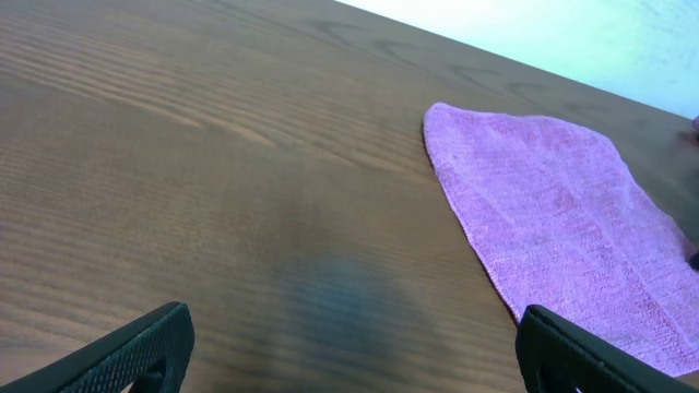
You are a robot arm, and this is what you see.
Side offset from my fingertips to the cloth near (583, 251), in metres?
0.221 metres right

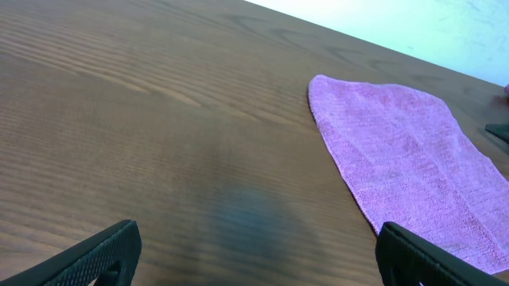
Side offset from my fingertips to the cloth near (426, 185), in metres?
0.222 metres right

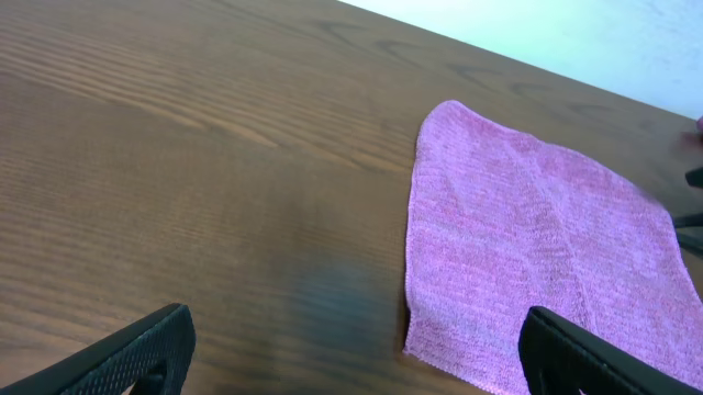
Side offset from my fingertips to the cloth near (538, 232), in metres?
0.173 metres right

